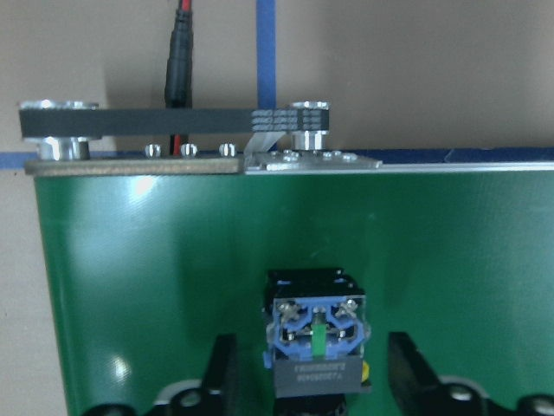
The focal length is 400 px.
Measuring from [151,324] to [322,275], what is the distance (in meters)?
0.072

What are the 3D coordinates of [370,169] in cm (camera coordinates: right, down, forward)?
(3.6, -1.6, 15.9)

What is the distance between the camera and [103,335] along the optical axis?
0.529 feet

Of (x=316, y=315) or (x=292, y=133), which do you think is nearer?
(x=316, y=315)

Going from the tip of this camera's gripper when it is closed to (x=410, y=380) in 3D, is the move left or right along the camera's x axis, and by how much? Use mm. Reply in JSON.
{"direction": "right", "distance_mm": 29}

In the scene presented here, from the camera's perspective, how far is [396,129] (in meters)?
0.229

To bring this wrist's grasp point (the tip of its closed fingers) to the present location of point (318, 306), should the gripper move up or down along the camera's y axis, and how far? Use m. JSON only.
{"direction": "up", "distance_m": 0.022}

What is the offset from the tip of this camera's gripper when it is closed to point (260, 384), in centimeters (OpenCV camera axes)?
(-2.1, 1.8, 1.2)

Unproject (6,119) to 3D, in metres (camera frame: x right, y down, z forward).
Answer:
(-0.140, -0.046, 0.205)

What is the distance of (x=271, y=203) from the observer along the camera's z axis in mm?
156

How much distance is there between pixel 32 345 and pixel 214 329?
13.8 centimetres

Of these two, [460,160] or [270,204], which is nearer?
[270,204]

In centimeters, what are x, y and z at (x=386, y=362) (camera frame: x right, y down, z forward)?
(4.7, 6.7, 17.7)

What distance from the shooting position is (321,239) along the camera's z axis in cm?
16.1

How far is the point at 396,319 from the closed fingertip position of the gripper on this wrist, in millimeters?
41

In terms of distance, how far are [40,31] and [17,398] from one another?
209 mm

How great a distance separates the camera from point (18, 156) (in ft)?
0.688

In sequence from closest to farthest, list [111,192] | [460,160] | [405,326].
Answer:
[111,192]
[405,326]
[460,160]

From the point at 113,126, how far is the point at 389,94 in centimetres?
14.8

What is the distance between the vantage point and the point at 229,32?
0.208 m

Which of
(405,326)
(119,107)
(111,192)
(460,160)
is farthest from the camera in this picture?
(460,160)

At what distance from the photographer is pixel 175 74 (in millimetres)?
202

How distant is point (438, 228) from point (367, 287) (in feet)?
0.125

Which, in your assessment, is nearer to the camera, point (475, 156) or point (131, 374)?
point (131, 374)

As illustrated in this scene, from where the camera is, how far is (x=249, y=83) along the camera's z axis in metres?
0.214

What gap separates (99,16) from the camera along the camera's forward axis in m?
0.199

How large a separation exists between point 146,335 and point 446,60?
0.683ft
